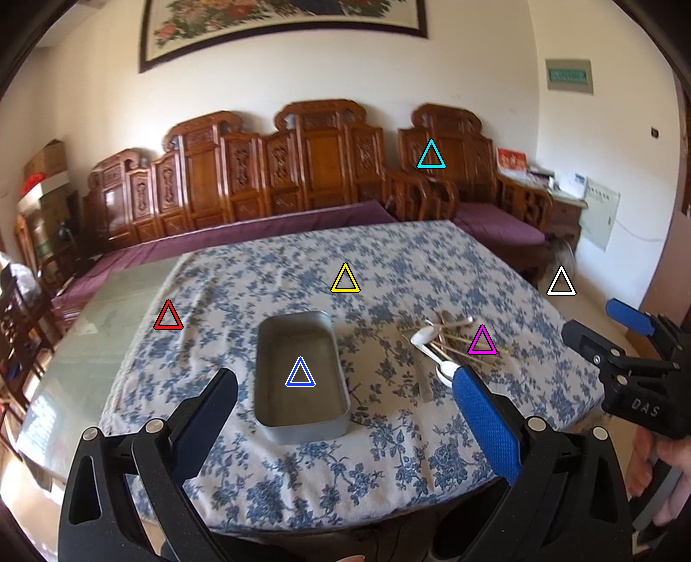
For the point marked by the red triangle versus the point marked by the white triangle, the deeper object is the point marked by the white triangle.
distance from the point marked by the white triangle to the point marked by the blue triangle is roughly 196.2 centimeters
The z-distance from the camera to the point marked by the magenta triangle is 45.1 centimeters.
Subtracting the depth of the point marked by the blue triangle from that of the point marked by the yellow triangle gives 22.8 centimeters.
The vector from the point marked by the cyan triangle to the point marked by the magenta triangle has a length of 139.5 centimeters.
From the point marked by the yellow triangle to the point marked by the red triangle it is 45.1 centimeters.
